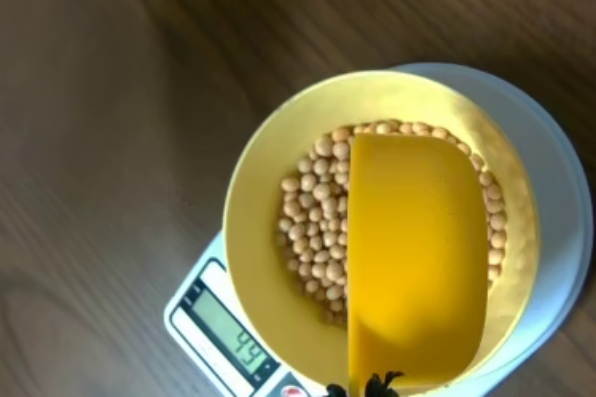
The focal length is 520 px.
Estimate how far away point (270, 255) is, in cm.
22.1
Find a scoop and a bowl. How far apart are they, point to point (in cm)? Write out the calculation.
Scoop: at (416, 209), depth ≈ 11.5 cm
Bowl: at (370, 94), depth ≈ 19.4 cm
Difference across the image ≈ 4.9 cm
Depth difference = 19.4 − 11.5 = 7.9 cm
Straight-line distance = √(difference across the image² + depth difference²) = √(4.9² + 7.9²) = 9.3 cm
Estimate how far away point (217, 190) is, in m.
0.301
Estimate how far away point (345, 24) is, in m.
0.268
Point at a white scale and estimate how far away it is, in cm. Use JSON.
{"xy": [263, 388], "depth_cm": 28.2}
